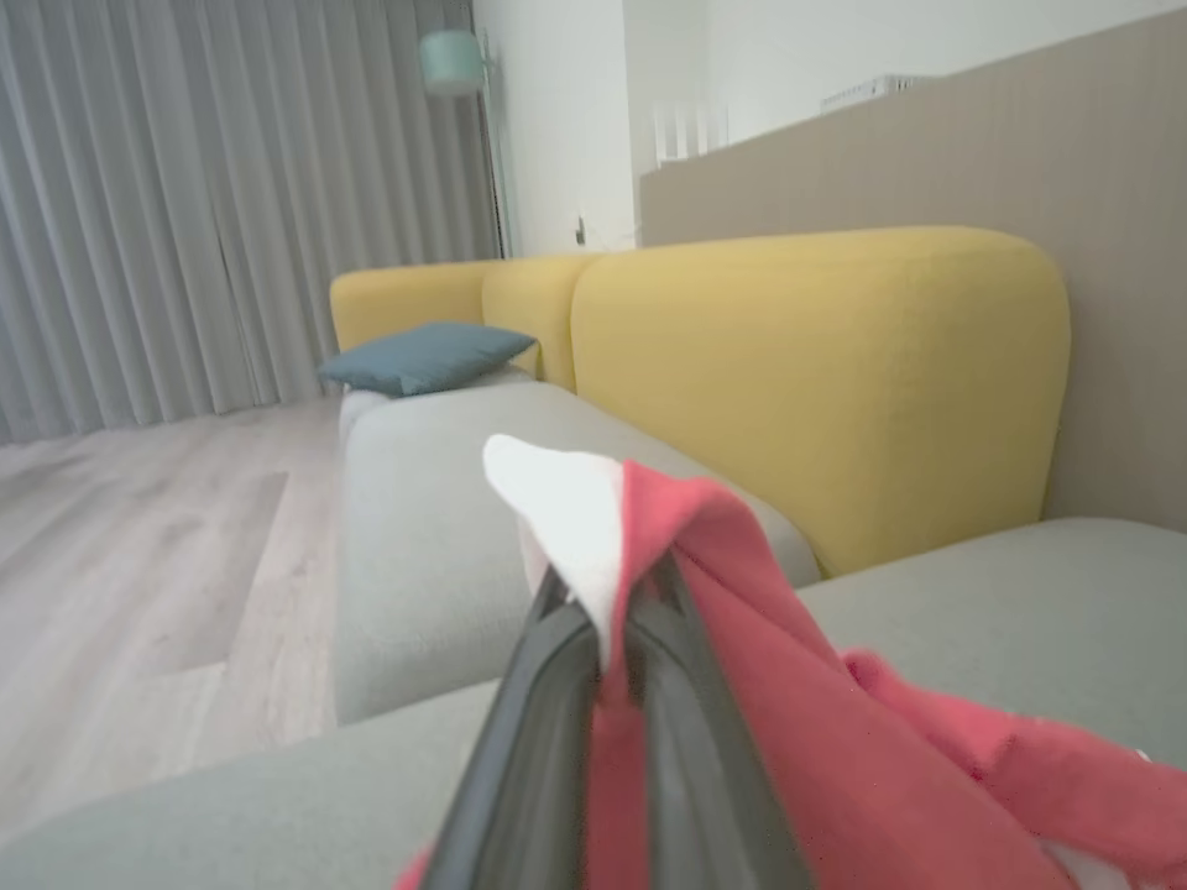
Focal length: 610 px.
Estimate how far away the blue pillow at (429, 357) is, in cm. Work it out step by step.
Actual size ≈ 63.3 cm
Endpoints: (322, 376), (536, 340)
Size in the image = √((536 - 322)² + (376 - 340)²) = 217 px
Distance from the camera = focal length · actual size / size in the image = 610 · 63.3 / 217 = 177.9 cm
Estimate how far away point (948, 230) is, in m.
0.734
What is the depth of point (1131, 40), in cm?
63.1
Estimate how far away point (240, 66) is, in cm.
291.7
